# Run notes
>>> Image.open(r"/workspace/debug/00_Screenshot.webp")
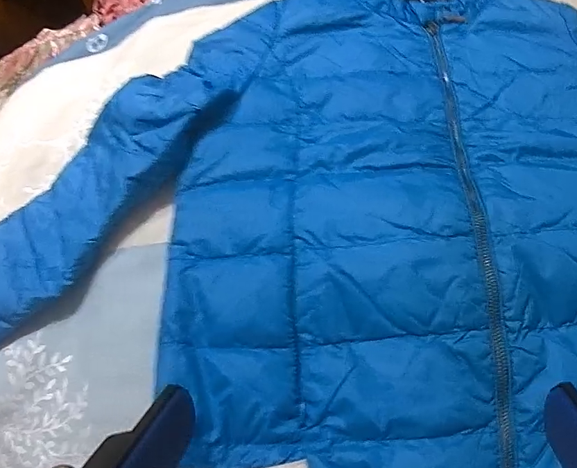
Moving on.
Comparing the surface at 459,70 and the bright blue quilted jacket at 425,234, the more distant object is the surface at 459,70.
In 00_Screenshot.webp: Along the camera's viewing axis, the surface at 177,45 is 0.482 meters out.
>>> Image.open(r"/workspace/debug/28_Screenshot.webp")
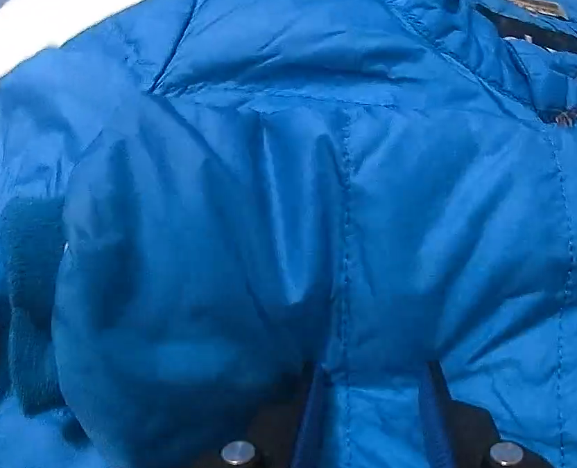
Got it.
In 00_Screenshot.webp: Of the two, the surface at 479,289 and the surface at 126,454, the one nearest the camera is the surface at 126,454.
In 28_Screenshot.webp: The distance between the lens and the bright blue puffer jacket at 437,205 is 0.114 meters.
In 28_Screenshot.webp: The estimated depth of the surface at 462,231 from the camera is 0.111 meters.
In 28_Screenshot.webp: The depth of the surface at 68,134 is 0.147 meters.
